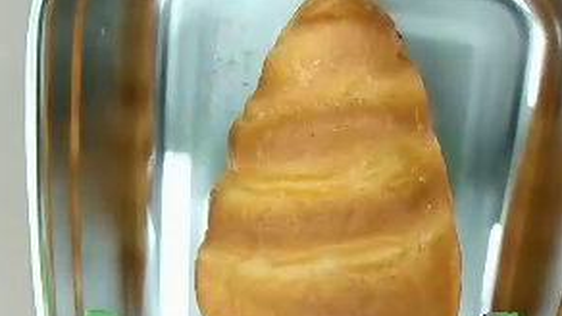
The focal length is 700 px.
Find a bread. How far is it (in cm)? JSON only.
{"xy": [328, 255], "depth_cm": 15.0}
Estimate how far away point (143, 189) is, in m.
0.19
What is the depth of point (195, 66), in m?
0.18
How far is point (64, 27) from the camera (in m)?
0.14
